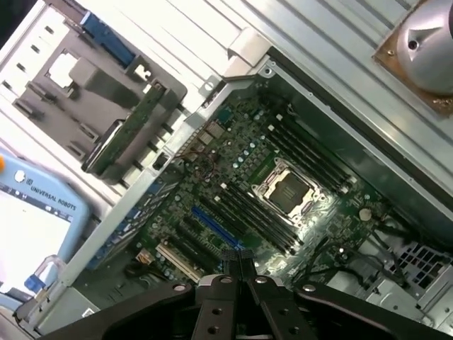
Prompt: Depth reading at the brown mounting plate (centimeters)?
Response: 44.5cm

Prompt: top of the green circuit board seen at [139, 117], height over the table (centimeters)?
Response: 6.8cm

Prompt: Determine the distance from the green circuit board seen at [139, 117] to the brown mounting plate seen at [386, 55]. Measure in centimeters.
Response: 40.3cm

